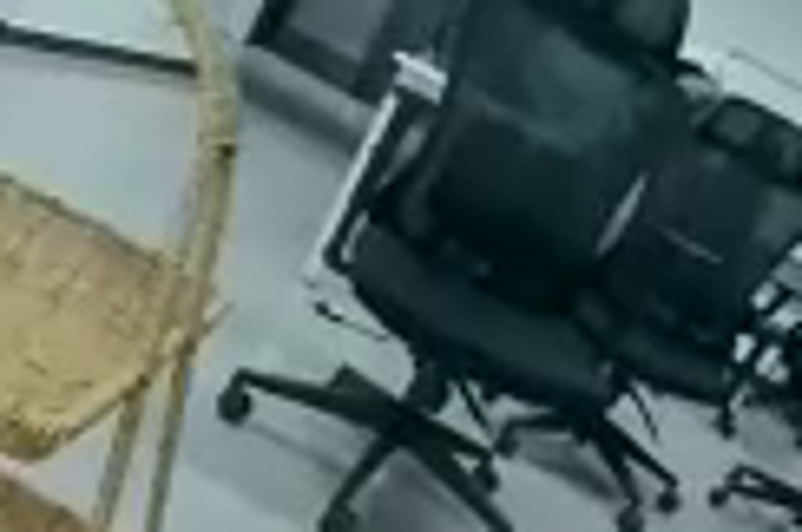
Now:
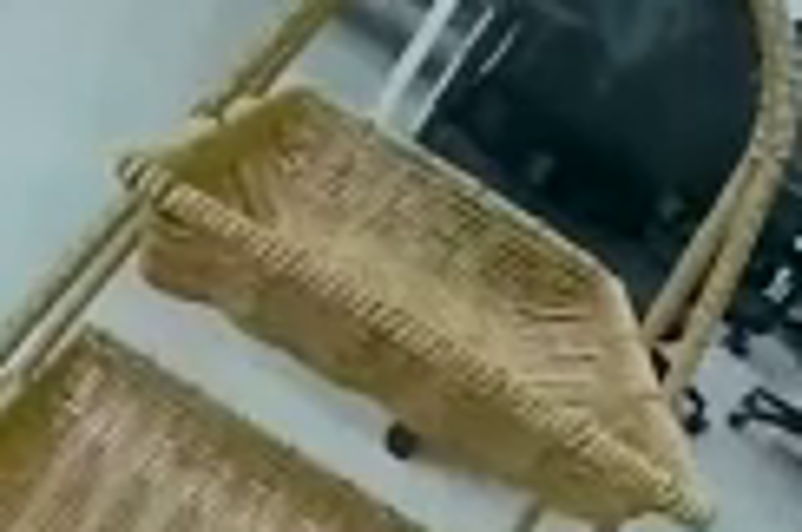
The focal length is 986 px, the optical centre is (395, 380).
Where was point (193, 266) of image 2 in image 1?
out of view
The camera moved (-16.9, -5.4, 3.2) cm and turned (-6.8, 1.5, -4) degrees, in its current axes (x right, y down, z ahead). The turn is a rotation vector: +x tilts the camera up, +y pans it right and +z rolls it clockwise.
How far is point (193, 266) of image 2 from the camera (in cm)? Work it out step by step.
In image 1: out of view, so can't triangulate
Estimated depth ≈ 21.6 cm
